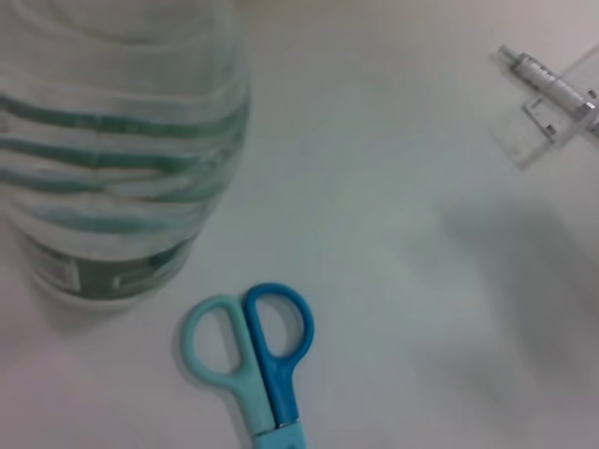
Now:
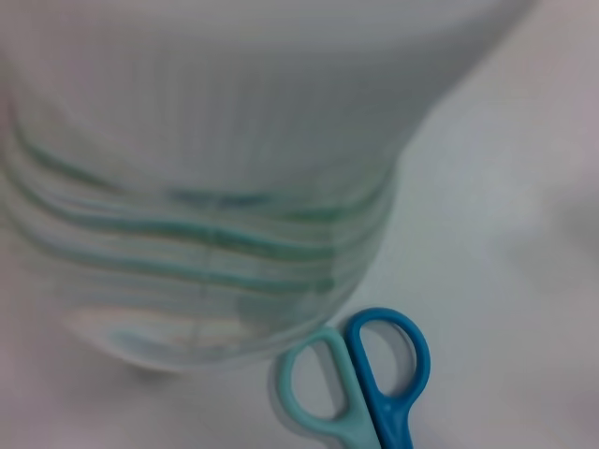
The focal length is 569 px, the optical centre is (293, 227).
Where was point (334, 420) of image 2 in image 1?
[229, 375]
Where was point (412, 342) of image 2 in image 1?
[300, 313]
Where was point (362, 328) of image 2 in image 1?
[258, 300]
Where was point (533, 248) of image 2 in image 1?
[404, 245]
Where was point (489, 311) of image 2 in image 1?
[366, 293]
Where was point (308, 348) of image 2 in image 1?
[210, 313]
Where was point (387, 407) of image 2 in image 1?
[275, 366]
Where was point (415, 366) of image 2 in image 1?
[301, 332]
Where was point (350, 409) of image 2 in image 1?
[243, 366]
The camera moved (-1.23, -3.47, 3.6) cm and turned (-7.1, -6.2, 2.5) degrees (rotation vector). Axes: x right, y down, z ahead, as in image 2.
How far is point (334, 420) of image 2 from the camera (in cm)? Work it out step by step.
Match in image 1: (229, 375)
Lens distortion: small
Without the rotation = (229, 375) rotated by (7.1, 6.2, -2.5) degrees = (296, 302)
Disparity in y = 302 - 420 = -118 px
Pixels from centre = 302 - 227 = 75 px
Depth = (focal length · move down - pixels from centre · move ahead) / disparity = (569 · (-3.47) - 75 · 3.6) / (-118) = (-1974.43 - 270) / (-118) = -2244.43 / (-118) = 19.0 cm
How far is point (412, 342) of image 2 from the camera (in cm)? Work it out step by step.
Match in image 1: (300, 313)
Lens distortion: small
Without the rotation = (300, 313) rotated by (7.1, 6.2, -2.5) degrees = (364, 240)
Disparity in y = 240 - 342 = -102 px
Pixels from centre = 240 - 227 = 13 px
Depth = (focal length · move down - pixels from centre · move ahead) / disparity = (569 · (-3.47) - 13 · 3.6) / (-102) = (-1974.43 - 46.8) / (-102) = -2021.23 / (-102) = 19.8 cm
